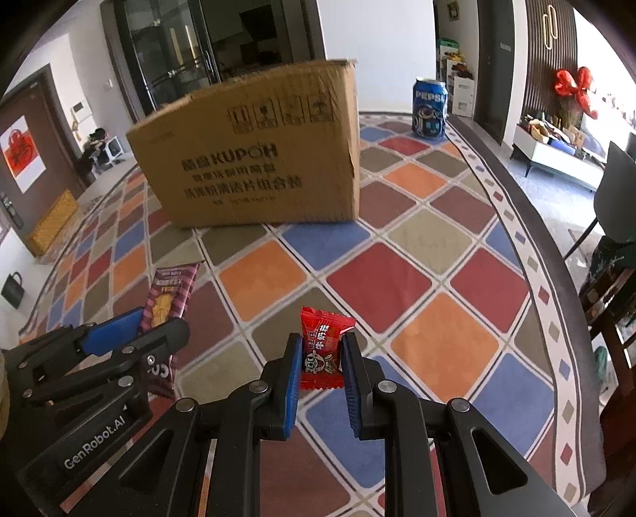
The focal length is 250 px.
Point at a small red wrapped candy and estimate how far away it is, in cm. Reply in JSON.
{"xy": [322, 346], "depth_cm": 11.2}
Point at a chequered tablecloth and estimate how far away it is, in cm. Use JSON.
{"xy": [402, 278], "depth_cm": 19.5}
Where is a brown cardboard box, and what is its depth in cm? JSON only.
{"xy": [254, 159], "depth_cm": 18.9}
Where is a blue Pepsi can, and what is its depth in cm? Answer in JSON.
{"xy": [430, 107], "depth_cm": 30.9}
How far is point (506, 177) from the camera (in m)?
0.270
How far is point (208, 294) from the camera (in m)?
0.211
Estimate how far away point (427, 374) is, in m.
0.145
